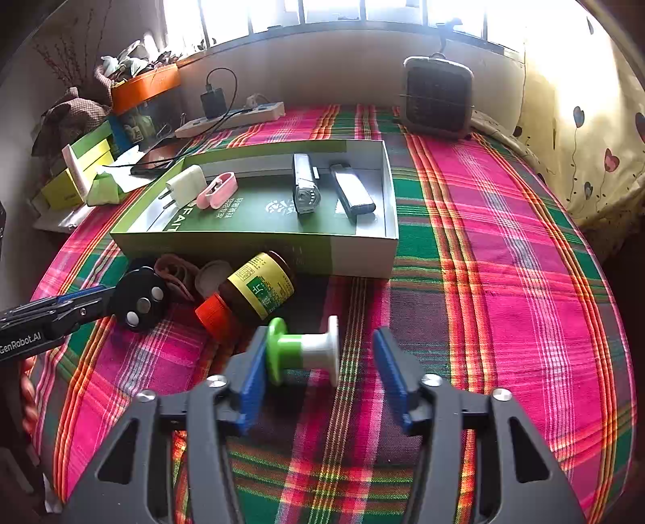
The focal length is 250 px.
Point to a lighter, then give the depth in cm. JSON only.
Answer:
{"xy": [353, 190], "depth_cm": 20.3}

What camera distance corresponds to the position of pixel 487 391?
0.10 meters

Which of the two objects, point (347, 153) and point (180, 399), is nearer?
point (180, 399)

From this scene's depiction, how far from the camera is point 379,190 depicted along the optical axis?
21.7 centimetres

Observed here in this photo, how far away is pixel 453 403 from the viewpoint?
0.198 ft

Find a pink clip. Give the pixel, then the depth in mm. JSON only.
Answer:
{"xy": [217, 190], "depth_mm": 216}

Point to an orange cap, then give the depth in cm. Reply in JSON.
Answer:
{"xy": [218, 318], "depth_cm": 11.8}

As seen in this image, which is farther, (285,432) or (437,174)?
(437,174)

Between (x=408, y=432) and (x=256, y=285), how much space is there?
3.84 inches

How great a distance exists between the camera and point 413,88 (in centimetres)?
28.1

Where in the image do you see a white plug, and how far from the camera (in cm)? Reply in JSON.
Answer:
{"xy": [185, 186], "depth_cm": 22.3}

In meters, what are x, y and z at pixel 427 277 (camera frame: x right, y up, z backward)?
(0.070, -0.005, -0.154)

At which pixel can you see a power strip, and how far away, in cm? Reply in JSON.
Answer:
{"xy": [235, 120], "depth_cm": 42.1}

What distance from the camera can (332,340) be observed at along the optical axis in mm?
102

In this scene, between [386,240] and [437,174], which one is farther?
[437,174]

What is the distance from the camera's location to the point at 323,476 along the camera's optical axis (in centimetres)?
8.6

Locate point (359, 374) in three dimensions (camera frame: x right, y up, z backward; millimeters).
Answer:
(20, -53, -119)

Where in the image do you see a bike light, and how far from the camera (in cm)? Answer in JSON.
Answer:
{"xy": [304, 190], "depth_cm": 18.5}

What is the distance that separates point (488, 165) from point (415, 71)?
0.575 feet

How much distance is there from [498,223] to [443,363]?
0.15m

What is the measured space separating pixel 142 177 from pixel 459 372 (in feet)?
1.50

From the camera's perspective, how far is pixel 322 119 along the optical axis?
0.40 metres

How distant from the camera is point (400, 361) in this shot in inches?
3.30
